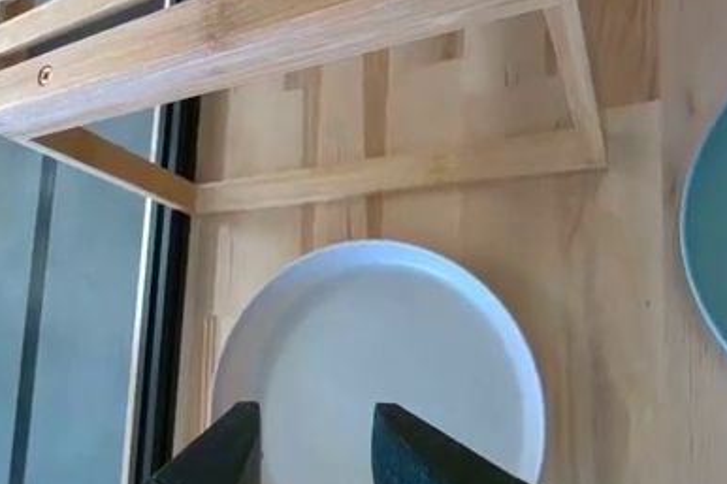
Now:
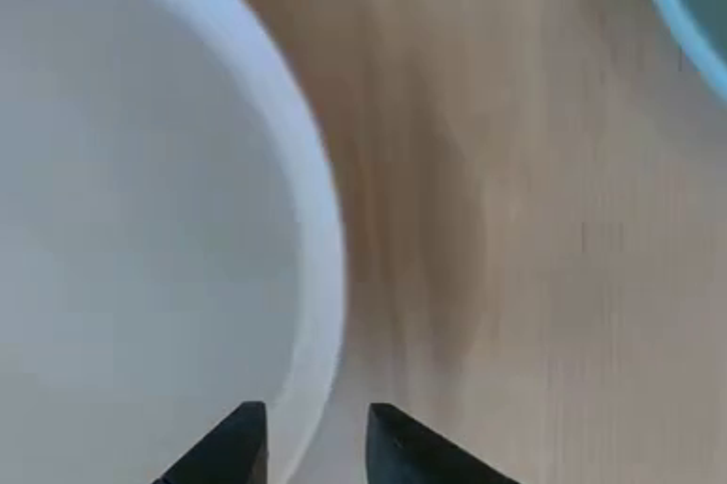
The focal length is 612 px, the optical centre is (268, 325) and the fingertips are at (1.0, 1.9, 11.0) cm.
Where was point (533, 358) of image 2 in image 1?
out of view
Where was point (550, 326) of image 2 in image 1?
out of view
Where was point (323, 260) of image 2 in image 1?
[532, 420]
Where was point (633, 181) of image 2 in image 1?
[721, 418]
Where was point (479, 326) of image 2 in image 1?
out of view
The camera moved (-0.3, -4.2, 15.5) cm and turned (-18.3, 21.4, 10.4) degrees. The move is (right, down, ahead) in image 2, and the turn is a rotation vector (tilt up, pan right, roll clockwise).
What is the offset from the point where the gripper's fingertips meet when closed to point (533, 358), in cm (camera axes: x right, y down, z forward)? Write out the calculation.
In image 1: out of view, so can't triangulate
Depth ≈ 15.0 cm
Right of the camera = (x - centre x) * depth / focal length = (533 - 268) * 15.0 / 612 = 6.5 cm
Down from the camera = (y - centre y) * depth / focal length = (358 - 325) * 15.0 / 612 = 0.8 cm
From the fingertips = (right, down, depth) - fingertips = (6.5, 0.8, 15.0) - (1.0, 1.9, 11.0) = (5.5, -1.1, 4.0) cm
Would the fingertips close on that exact spot? no
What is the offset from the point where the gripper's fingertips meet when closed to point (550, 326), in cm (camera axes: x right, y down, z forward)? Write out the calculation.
In image 1: out of view, so can't triangulate
Depth ≈ 14.8 cm
Right of the camera = (x - centre x) * depth / focal length = (550 - 268) * 14.8 / 612 = 6.8 cm
Down from the camera = (y - centre y) * depth / focal length = (326 - 325) * 14.8 / 612 = 0.0 cm
From the fingertips = (right, down, depth) - fingertips = (6.8, 0.0, 14.8) - (1.0, 1.9, 11.0) = (5.8, -1.9, 3.8) cm
Would the fingertips close on that exact spot? no
